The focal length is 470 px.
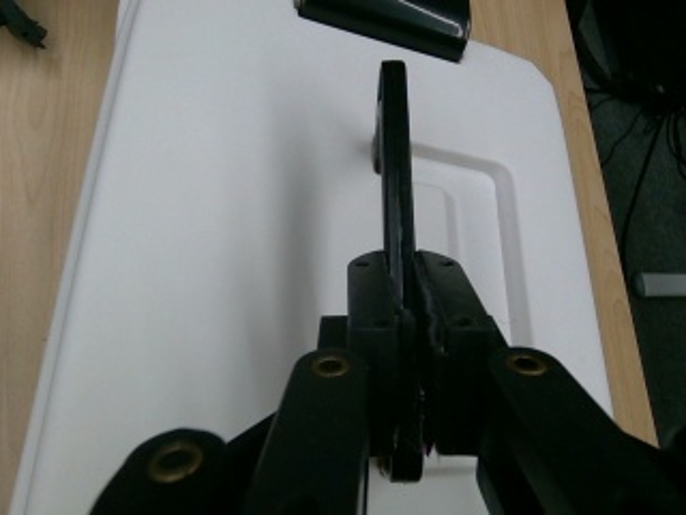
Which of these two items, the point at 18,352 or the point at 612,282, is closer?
the point at 18,352

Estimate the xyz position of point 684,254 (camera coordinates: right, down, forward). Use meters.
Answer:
(1.056, -0.010, 1.387)

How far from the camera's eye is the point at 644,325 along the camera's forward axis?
1.273 metres

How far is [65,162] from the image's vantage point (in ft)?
0.979

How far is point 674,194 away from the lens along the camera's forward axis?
1430 mm

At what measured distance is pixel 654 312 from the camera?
1297 mm

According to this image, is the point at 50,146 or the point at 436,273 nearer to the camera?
the point at 436,273

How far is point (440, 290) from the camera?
0.089 metres

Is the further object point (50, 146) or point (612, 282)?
point (612, 282)

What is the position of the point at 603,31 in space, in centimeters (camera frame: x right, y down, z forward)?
(84.7, -73.6, 147.1)

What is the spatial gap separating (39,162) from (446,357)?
0.308m

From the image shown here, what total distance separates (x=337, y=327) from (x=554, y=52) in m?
0.493

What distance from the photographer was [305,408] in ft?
0.201

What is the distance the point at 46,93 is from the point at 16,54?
29 mm

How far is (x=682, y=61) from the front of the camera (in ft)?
4.241

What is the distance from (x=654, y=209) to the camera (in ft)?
4.548

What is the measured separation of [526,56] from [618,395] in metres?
0.334
